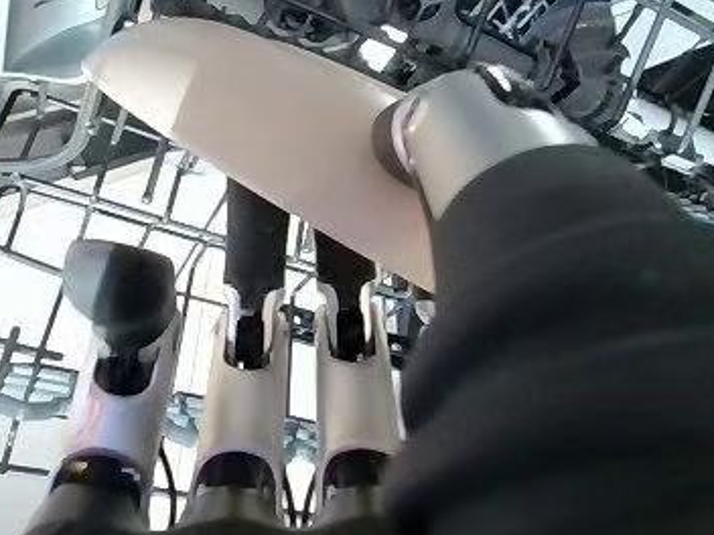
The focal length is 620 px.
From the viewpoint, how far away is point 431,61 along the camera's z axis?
0.235m

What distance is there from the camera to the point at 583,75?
264mm

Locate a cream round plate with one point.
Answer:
(264, 100)

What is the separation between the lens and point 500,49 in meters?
0.253

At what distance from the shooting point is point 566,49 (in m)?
0.260

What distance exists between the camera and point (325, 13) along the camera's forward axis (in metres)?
0.218
